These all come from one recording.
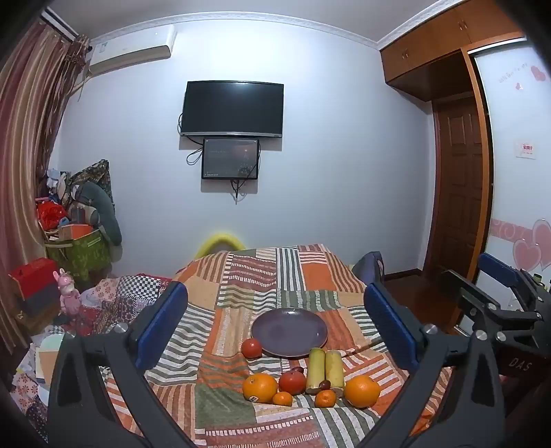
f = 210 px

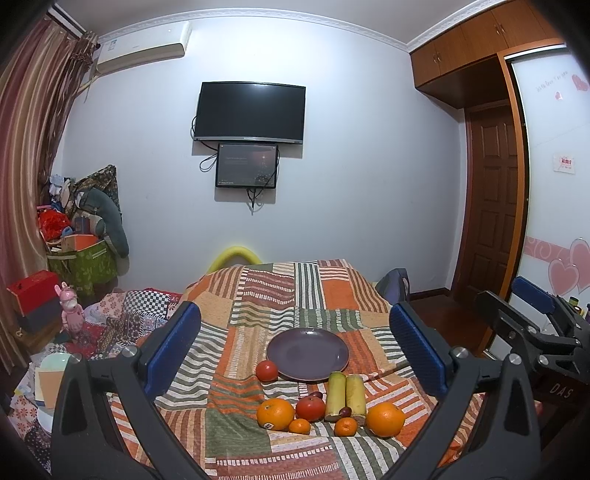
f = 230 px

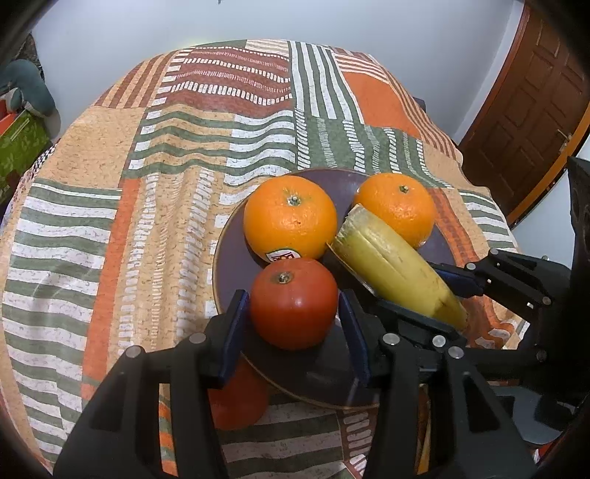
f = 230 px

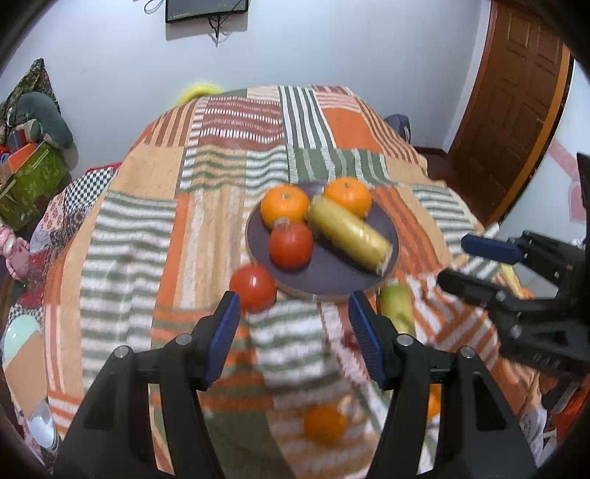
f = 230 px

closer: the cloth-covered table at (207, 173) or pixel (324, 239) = pixel (324, 239)
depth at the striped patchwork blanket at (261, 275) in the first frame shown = 75.9 cm
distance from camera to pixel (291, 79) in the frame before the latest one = 29.5 cm
